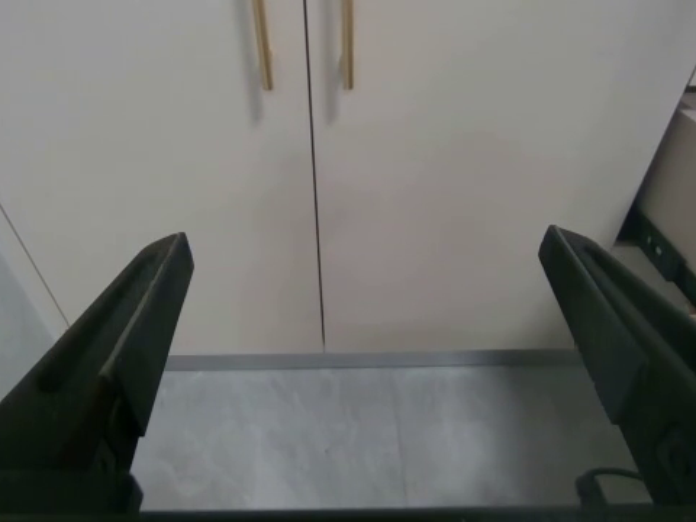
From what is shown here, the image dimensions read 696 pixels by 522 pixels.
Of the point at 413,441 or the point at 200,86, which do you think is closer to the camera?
the point at 200,86

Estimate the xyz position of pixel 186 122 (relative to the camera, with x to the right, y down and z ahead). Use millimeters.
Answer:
(-177, -150, 509)

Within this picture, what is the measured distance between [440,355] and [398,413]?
5.23 inches

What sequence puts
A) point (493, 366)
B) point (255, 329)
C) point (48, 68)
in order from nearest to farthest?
1. point (48, 68)
2. point (255, 329)
3. point (493, 366)

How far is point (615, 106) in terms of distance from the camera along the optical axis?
0.52m

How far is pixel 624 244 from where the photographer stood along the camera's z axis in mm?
631

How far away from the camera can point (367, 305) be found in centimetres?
70.1

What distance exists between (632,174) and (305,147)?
0.39 meters

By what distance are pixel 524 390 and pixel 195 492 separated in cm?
57.0

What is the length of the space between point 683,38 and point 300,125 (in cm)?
39.3

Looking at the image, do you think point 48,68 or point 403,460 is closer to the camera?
point 48,68

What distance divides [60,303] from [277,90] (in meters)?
0.46

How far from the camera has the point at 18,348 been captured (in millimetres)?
636

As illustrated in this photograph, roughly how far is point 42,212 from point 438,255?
51.1cm

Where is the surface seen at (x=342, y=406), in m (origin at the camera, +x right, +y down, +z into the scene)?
(-0.011, 0.252, 0.807)

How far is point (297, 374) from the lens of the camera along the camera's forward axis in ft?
2.81

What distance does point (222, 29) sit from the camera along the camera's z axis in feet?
1.48

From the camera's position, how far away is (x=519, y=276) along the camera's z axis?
2.203 ft

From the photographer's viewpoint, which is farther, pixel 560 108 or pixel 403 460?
pixel 403 460

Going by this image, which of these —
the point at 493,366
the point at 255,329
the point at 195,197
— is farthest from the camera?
the point at 493,366

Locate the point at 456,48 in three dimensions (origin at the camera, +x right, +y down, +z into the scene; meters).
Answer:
(0.105, -0.209, 0.471)

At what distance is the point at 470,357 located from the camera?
2.816ft

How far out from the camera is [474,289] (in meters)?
0.69
